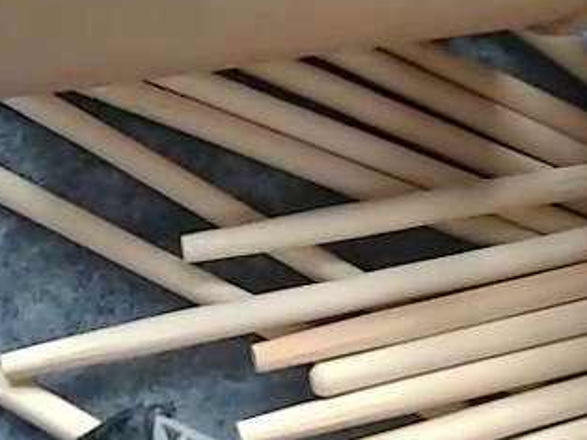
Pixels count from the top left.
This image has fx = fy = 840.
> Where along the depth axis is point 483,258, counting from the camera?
~14 centimetres.
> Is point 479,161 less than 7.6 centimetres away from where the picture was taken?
Nope.
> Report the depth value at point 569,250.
~14 centimetres.
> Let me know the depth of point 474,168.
~15 centimetres.
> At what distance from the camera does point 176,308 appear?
~14 centimetres.
